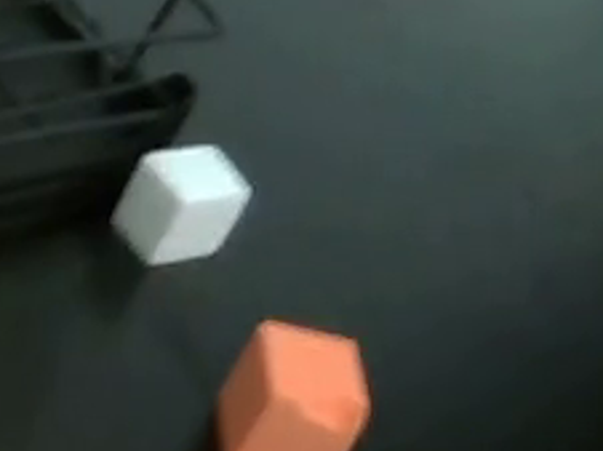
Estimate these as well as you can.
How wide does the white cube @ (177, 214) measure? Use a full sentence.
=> The width across the white cube @ (177, 214) works out to 0.043 m.
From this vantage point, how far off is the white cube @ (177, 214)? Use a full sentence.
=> From the lens, the white cube @ (177, 214) is about 0.602 m away.
